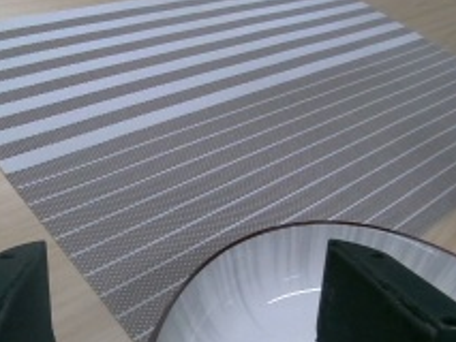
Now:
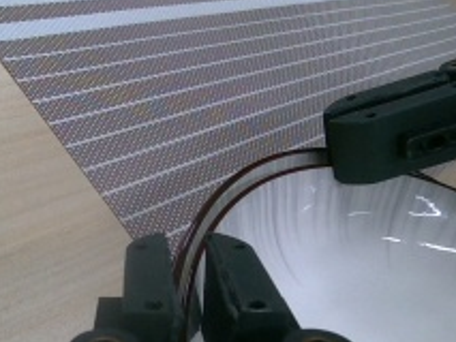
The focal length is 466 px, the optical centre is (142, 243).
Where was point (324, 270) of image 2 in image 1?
out of view
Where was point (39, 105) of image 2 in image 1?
[48, 223]
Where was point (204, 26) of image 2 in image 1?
[192, 123]
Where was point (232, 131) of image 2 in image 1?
[217, 219]
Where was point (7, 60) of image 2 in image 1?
[20, 188]
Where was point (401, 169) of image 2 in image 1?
moved
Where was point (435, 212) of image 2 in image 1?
hidden
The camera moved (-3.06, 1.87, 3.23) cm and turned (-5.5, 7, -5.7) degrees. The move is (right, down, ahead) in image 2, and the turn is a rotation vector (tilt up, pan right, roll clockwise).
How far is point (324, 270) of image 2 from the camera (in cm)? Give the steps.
Match in image 1: out of view, so can't triangulate
Estimated depth ≈ 17.8 cm
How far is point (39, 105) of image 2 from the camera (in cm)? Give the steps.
Match in image 1: (48, 223)
Lens distortion: small
Without the rotation = (48, 223) rotated by (5.5, -7, 5.7) degrees = (-9, 164)
Parallax in y = 164 − 105 = 59 px
Pixels from centre = 164 − 243 = -79 px
Depth = (focal length × move down − pixels from centre × move ahead) ÷ parallax = (466 × 1.87 − (-79) × 3.23) ÷ 59 = (871.42 − (-255.17)) ÷ 59 = 1126.59 ÷ 59 = 19.1 cm
